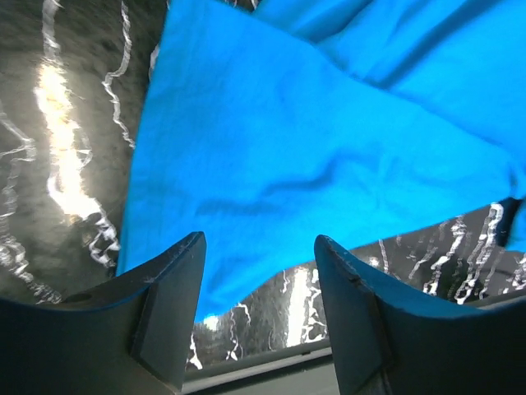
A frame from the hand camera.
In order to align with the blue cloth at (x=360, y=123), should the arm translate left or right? Hmm, right.
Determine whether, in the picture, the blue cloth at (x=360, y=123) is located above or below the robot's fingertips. In the picture, the blue cloth at (x=360, y=123) is above the robot's fingertips.
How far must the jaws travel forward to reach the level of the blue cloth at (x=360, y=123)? Around 11.0 centimeters forward.
